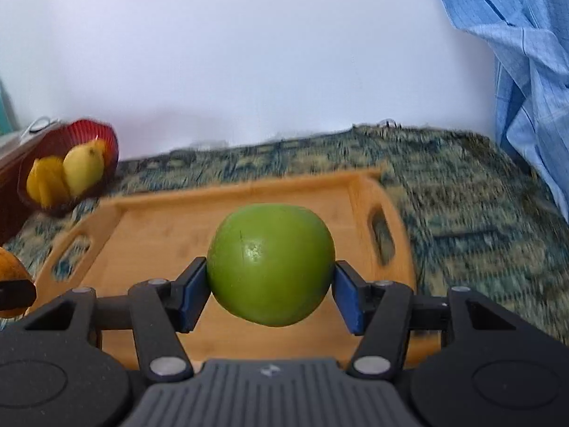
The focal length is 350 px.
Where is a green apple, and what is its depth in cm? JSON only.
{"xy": [270, 263], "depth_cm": 11.6}
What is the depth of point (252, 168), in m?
0.533
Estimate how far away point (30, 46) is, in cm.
67.0
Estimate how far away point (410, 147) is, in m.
0.512
